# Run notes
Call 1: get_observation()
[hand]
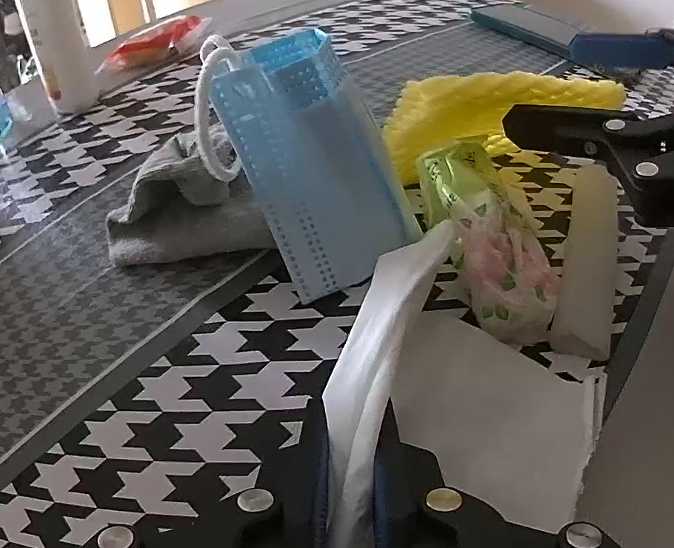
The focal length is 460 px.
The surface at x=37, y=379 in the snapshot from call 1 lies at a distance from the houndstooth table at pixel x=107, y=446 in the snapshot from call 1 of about 0.045 meters.
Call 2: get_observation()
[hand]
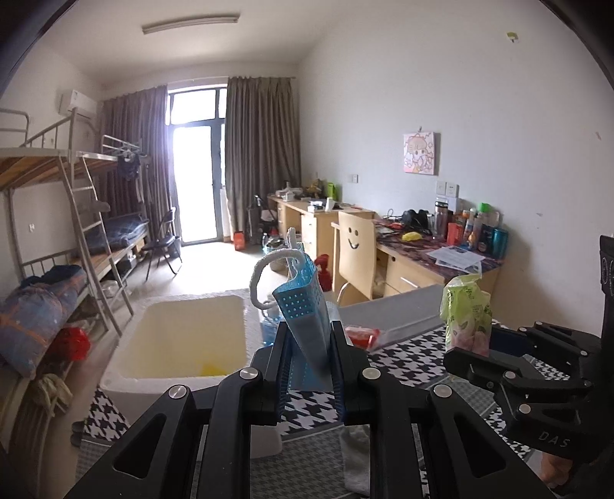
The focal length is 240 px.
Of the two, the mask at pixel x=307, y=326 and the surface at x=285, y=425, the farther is the surface at x=285, y=425.
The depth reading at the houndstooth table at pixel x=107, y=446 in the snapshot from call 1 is 0.125 meters.
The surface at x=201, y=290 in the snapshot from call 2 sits 2.232 meters from the camera.
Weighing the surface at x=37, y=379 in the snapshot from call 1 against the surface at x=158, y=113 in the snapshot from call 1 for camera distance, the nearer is the surface at x=37, y=379 in the snapshot from call 1.
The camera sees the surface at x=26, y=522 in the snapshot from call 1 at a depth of 0.105 meters.
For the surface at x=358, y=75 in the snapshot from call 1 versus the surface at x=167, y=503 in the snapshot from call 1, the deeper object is the surface at x=358, y=75 in the snapshot from call 1.
